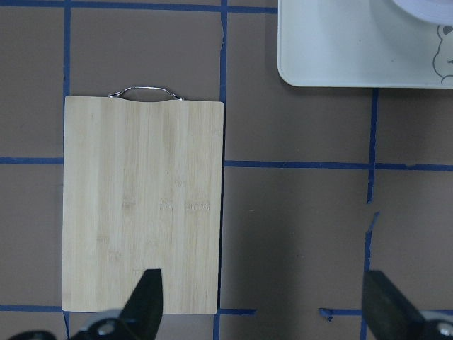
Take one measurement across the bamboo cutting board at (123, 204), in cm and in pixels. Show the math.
Actual size ~ 24.1 cm
Endpoints: (63, 203), (220, 208)
Size in pixels = sqrt((220 - 63)**2 + (208 - 203)**2) = 157 px
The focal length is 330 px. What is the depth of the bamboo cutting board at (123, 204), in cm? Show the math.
Depth = focal length * actual size / size in pixels = 330 * 24.1 / 157 = 50.7 cm
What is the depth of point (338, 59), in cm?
51.3
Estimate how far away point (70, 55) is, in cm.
50.7
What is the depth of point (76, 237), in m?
0.51
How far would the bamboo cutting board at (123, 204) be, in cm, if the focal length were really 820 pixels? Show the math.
Depth = focal length * actual size / size in pixels = 820 * 24.1 / 157 = 125.9 cm
